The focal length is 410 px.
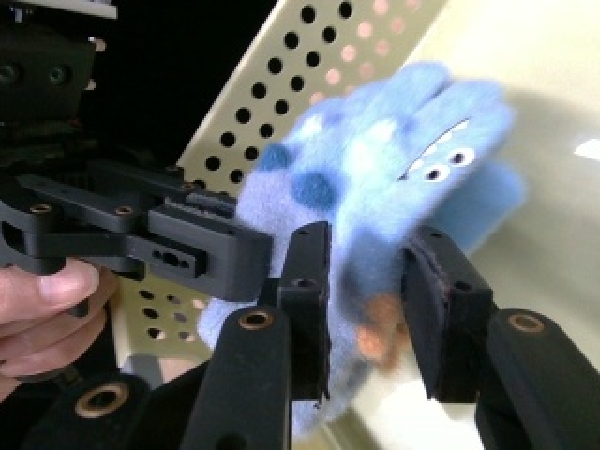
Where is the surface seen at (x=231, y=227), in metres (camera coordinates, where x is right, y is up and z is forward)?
(-0.021, -0.001, 0.126)

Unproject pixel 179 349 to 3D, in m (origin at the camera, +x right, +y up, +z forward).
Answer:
(-0.063, -0.065, 0.218)

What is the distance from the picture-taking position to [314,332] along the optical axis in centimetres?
7.0

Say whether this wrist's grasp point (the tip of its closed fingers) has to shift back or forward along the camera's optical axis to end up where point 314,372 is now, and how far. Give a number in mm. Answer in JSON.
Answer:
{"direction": "back", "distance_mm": 39}

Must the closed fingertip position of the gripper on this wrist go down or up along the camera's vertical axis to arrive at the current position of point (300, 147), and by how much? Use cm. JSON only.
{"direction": "up", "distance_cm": 3.3}

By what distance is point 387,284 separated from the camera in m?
0.11

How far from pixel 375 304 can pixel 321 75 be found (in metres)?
0.15

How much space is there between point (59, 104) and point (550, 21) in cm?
22.1

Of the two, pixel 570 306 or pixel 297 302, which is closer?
pixel 297 302

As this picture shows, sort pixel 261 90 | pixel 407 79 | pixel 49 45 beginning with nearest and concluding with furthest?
pixel 407 79 < pixel 49 45 < pixel 261 90

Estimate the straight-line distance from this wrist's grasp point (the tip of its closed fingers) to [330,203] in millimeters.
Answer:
22

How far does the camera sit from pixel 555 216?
152 mm

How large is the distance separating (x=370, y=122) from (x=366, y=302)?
0.06 m

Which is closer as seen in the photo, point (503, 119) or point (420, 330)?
point (420, 330)

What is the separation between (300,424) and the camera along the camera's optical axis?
124mm

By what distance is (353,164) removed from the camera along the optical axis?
0.13m

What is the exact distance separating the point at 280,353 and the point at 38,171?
0.14 meters

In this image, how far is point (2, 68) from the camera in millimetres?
147

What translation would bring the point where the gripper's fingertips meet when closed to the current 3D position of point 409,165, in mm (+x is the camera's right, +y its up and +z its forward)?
(15, 23, 3)

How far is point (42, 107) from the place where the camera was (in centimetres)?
16.8

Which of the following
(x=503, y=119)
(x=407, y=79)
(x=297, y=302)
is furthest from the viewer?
(x=407, y=79)

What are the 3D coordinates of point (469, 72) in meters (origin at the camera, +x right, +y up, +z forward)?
(0.088, 0.080, 0.206)

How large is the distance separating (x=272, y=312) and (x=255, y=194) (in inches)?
2.79

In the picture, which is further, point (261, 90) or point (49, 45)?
point (261, 90)

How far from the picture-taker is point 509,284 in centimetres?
15.8

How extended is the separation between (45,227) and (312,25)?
0.16m

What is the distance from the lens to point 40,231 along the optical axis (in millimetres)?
120
